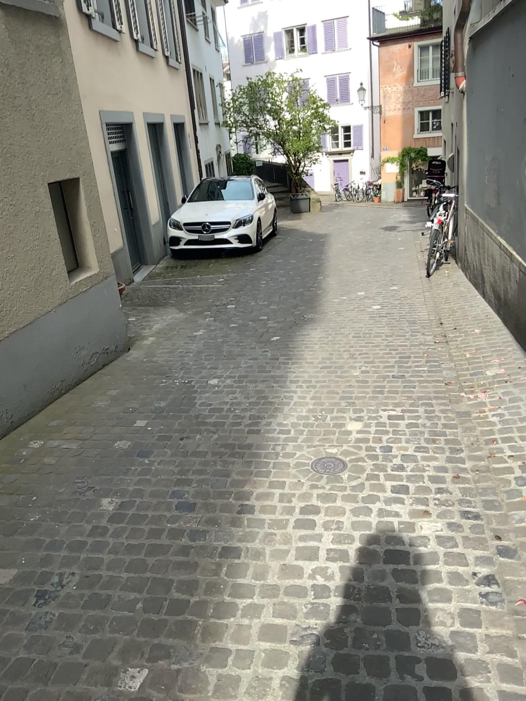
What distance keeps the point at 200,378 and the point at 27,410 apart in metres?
1.20

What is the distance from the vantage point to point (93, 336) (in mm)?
4777

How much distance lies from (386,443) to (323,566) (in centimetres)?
105

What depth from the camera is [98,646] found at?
1.95 meters

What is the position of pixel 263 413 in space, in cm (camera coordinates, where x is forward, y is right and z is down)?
(363, 1, 44)

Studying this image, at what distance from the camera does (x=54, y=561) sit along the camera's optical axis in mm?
2359

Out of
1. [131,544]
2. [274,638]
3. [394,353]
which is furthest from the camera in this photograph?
[394,353]

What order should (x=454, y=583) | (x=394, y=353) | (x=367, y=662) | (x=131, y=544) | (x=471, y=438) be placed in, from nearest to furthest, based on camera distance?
(x=367, y=662)
(x=454, y=583)
(x=131, y=544)
(x=471, y=438)
(x=394, y=353)

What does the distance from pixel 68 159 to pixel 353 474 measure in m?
3.30

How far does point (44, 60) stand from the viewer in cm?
414

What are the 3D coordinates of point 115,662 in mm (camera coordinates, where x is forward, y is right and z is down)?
(1886, -475, 1035)

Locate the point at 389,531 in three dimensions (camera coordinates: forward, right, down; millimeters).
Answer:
(2408, 525, 778)

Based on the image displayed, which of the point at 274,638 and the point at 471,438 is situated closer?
the point at 274,638

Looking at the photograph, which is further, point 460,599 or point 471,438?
point 471,438

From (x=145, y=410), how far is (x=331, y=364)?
1436 millimetres

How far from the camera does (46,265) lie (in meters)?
4.09

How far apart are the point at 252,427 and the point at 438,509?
4.13ft

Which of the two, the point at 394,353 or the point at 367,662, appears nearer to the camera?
the point at 367,662

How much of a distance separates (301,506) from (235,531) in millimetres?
331

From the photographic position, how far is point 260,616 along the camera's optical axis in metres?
2.02

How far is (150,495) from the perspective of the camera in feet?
9.15

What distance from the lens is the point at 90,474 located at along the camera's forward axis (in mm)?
3025

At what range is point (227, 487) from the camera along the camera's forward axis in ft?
9.27
